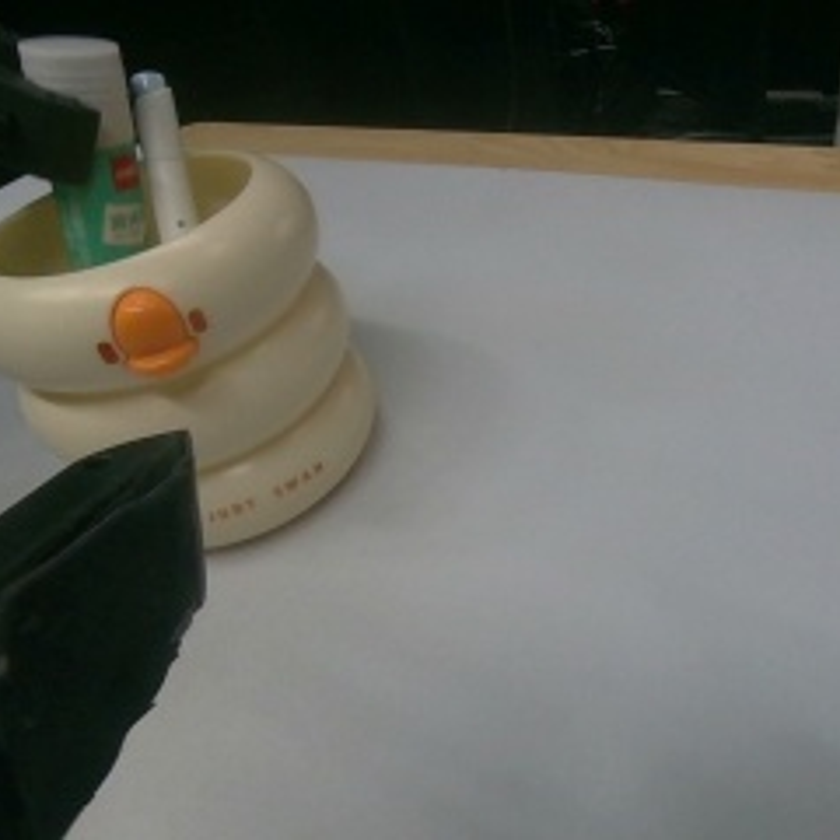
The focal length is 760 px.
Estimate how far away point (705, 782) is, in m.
0.17
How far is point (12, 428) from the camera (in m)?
0.32
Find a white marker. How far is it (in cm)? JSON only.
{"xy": [166, 127], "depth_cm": 22.2}
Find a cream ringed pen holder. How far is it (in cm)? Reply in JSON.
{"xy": [187, 337], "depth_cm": 19.0}
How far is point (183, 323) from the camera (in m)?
0.19
